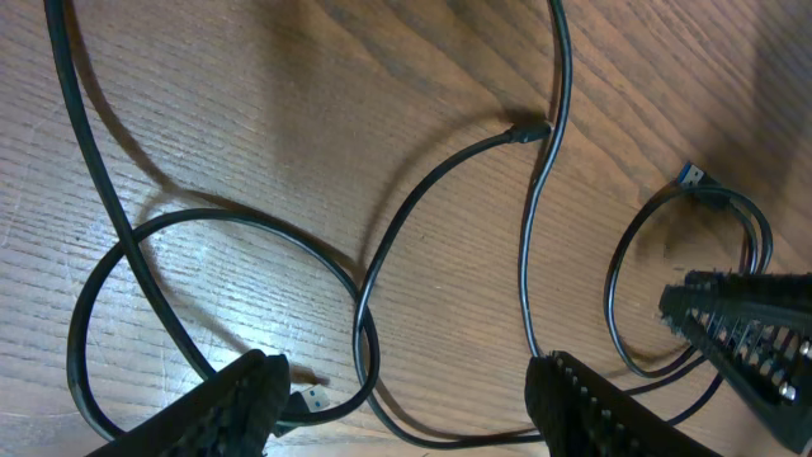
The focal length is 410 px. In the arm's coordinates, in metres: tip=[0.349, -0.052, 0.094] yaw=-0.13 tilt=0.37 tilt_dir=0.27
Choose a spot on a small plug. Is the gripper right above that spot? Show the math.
Small plug: pixel (525, 133)
Where the gripper would land: (330, 235)
Gap right in the picture ≈ 0.094 m
Gap up in the picture ≈ 0.045 m
Picture right, in the arm's axes = (cos(yaw), sin(yaw)) = (cos(-0.13), sin(-0.13)) = (0.992, -0.130)
Picture up, in the arm's axes = (-sin(yaw), cos(yaw)) = (0.130, 0.992)
Move = gap right × picture right + gap up × picture up = 0.094 × (0.992, -0.130) + 0.045 × (0.130, 0.992) = (0.099, 0.032) m
Goal = tip + move = (0.349, -0.052) + (0.099, 0.032) = (0.448, -0.020) m
Distance to move = √(0.099² + 0.032²) = 0.104 m
Lined up (within 0.02 m)? 0.104 ≥ 0.02, so no
